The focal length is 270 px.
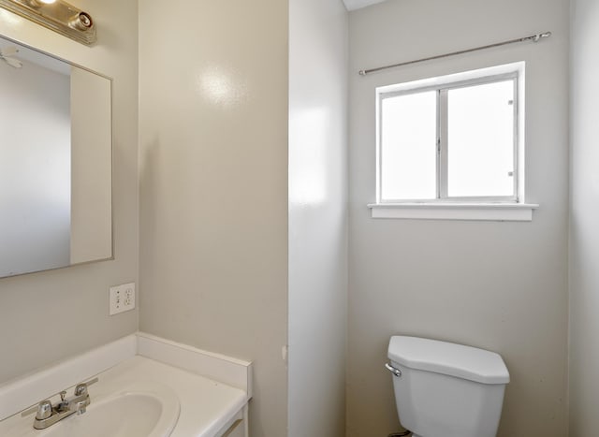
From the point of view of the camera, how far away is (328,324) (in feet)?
4.25

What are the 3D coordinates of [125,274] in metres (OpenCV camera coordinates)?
(-0.76, 0.25, 1.17)

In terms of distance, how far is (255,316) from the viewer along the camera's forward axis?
3.20 ft

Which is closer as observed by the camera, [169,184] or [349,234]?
[169,184]

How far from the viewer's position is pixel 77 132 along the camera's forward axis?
37.7 inches

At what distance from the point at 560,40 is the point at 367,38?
2.78 ft

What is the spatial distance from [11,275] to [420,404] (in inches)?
62.1

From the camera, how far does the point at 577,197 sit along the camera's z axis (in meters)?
1.08

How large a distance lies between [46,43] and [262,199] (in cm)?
89

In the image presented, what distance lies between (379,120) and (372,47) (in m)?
0.39

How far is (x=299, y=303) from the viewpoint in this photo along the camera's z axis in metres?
1.01

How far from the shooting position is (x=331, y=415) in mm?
1347

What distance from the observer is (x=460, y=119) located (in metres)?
1.41

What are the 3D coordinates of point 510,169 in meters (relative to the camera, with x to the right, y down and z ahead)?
(1.04, -0.24, 1.32)

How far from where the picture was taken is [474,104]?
138 centimetres

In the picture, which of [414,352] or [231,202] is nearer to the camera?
[231,202]

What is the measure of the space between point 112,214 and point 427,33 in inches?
67.4

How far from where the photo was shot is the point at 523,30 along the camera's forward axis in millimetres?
1198

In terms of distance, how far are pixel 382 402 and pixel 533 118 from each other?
159 centimetres

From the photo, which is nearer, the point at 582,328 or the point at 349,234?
the point at 582,328

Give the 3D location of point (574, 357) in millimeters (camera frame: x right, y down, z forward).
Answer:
(1142, 580, 1111)
